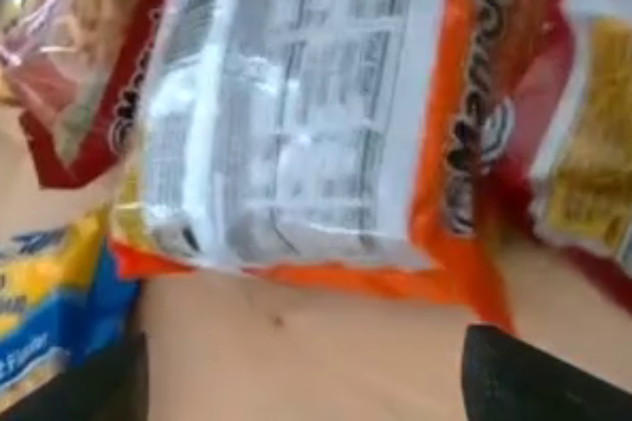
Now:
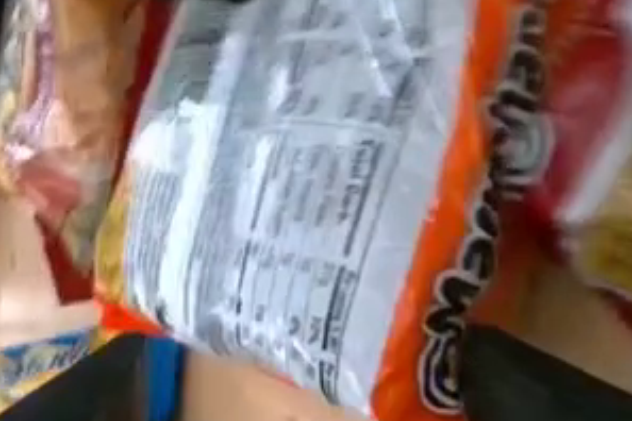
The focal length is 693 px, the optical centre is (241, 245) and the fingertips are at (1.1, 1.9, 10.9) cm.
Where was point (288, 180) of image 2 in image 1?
[309, 77]
